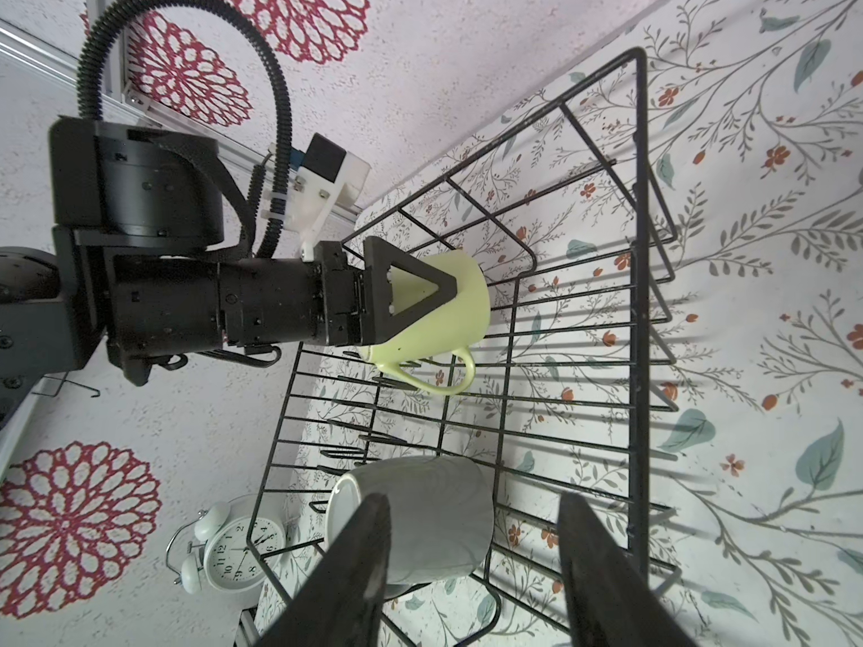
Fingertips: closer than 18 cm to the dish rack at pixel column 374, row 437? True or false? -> False
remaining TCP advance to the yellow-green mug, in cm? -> 18.5 cm
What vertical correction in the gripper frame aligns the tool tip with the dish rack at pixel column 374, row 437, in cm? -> Down 25.8 cm
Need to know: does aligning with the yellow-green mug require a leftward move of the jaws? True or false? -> True
